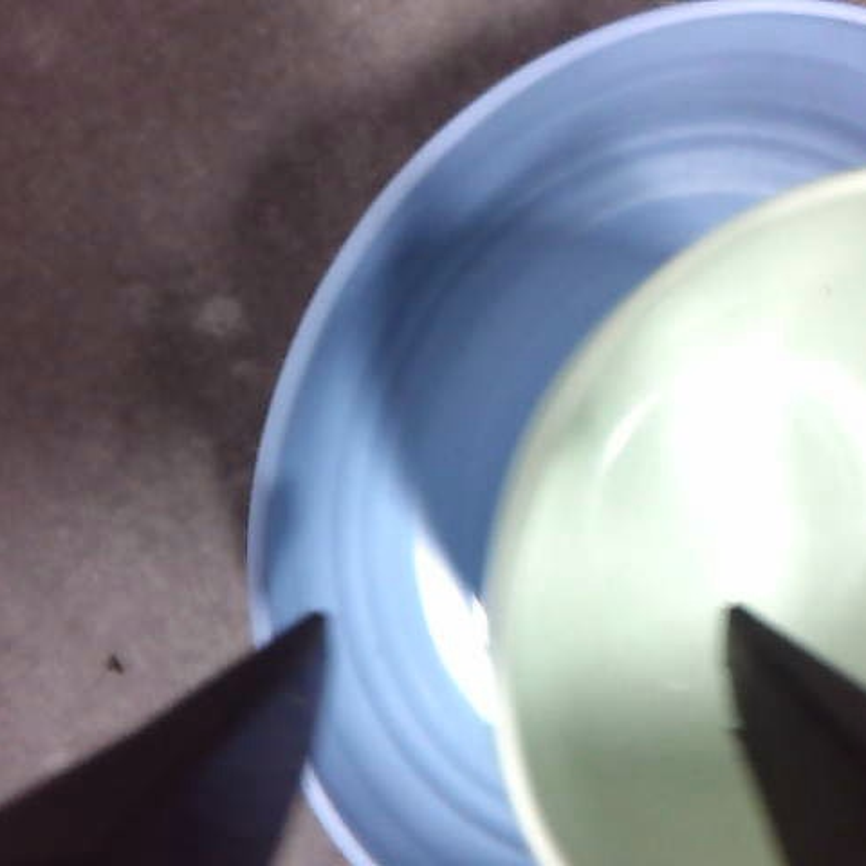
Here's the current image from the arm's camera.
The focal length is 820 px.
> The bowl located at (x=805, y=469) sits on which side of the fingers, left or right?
The answer is right.
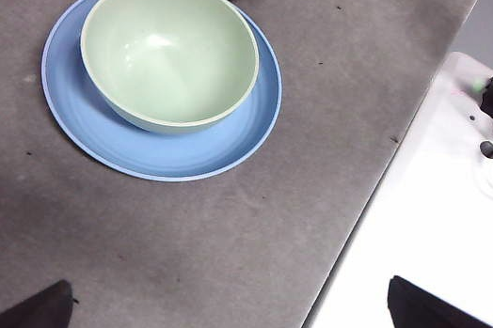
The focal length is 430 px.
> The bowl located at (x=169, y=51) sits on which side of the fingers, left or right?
The answer is left.
